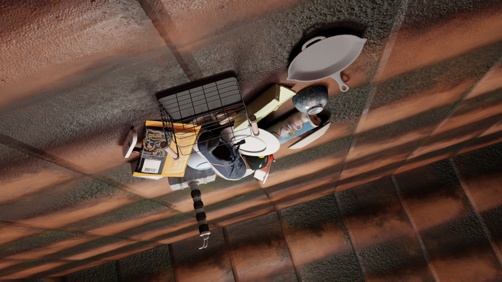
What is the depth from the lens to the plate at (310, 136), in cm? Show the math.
Edge pixels: (290, 149), (331, 122)
True span across the line of sight ≈ 18.4 cm
Span in the image = √((331 − 290)² + (149 − 122)²) = 49 px
Focal length ≈ 360 px
Distance from the camera = focal length × true span / span in the image = 360 × 18.4 / 49 = 135.2 cm
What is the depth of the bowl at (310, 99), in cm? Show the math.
Edge pixels: (292, 99), (328, 99)
True span across the line of sight ≈ 11.1 cm
Span in the image = 328 − 292 = 36 px
Distance from the camera = focal length × true span / span in the image = 360 × 11.1 / 36 = 111.0 cm
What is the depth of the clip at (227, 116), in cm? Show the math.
Edge pixels: (217, 118), (234, 110)
True span across the line of sight ≈ 5.9 cm
Span in the image = √((234 − 217)² + (118 − 110)²) = 19 px
Distance from the camera = focal length × true span / span in the image = 360 × 5.9 / 19 = 111.8 cm
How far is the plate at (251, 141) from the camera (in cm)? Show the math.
Edge pixels: (222, 138), (280, 143)
True span across the line of sight ≈ 19.8 cm
Span in the image = √((280 − 222)² + (143 − 138)²) = 58 px
Distance from the camera = focal length × true span / span in the image = 360 × 19.8 / 58 = 122.9 cm
